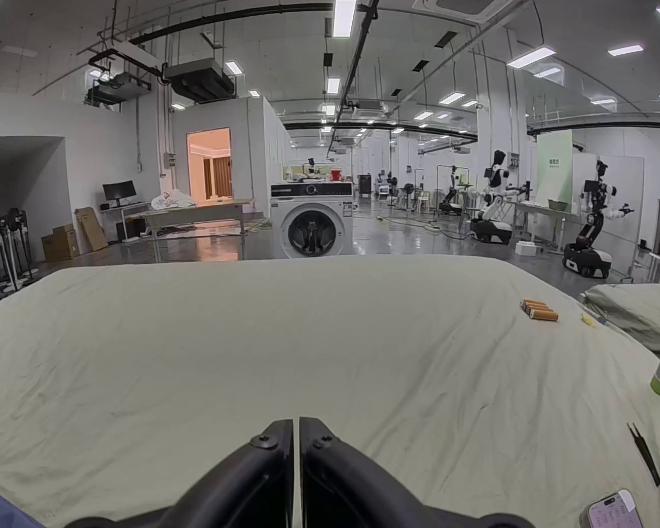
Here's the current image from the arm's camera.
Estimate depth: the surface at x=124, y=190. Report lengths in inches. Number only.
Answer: 194.0
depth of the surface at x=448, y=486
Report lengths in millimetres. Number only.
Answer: 213
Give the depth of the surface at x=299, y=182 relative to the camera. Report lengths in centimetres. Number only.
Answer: 212.2
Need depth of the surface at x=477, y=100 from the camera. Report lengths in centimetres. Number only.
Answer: 600.4
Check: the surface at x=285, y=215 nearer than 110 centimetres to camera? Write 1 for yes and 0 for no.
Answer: 0
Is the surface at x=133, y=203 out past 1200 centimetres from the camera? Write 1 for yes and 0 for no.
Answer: 0
